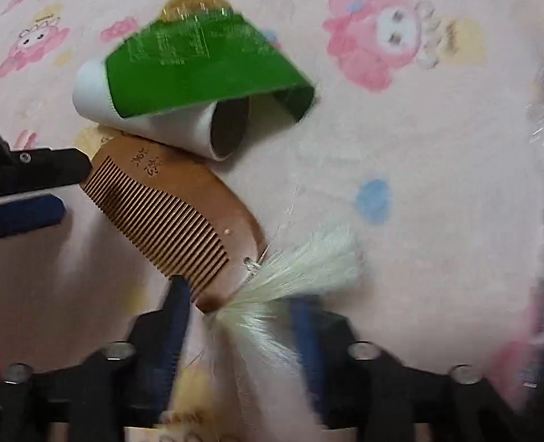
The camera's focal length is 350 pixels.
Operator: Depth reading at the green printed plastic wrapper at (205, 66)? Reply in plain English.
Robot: The camera sees the green printed plastic wrapper at (205, 66) at a depth of 146 millimetres.
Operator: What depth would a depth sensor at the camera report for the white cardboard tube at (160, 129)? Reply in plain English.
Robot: From the viewpoint of this photo, the white cardboard tube at (160, 129) is 157 millimetres away.
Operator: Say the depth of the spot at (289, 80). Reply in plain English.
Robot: The image puts the spot at (289, 80) at a depth of 155 millimetres.
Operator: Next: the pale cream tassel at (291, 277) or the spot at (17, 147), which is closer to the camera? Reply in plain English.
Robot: Weighing the pale cream tassel at (291, 277) against the spot at (17, 147) for camera distance, the nearer is the pale cream tassel at (291, 277).
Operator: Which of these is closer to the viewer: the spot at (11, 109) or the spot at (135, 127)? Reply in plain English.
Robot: Looking at the spot at (11, 109) and the spot at (135, 127), the camera sits closer to the spot at (135, 127).
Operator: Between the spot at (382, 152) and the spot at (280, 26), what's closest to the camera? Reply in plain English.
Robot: Comparing the spot at (382, 152) with the spot at (280, 26), the nearer to the camera is the spot at (382, 152).
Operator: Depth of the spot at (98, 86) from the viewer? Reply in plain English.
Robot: The spot at (98, 86) sits 162 millimetres from the camera.
